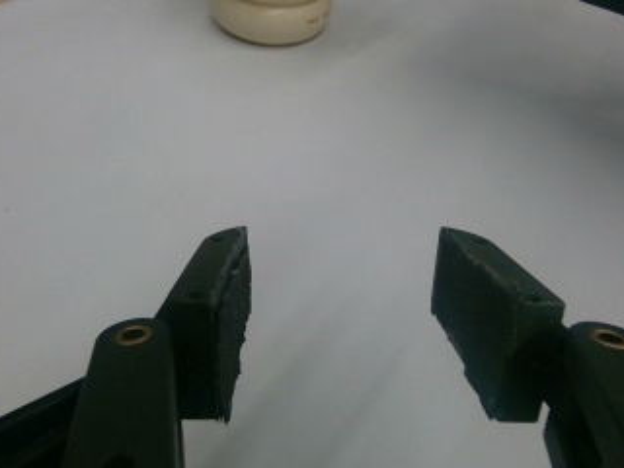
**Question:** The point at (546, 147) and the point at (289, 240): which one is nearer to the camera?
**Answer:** the point at (289, 240)

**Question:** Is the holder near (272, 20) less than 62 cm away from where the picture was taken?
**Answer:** yes

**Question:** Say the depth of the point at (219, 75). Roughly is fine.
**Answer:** 31 cm

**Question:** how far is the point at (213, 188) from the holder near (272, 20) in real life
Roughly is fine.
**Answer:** 16 cm

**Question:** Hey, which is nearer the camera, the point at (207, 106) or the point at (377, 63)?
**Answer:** the point at (207, 106)

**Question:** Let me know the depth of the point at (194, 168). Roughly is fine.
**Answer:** 25 cm

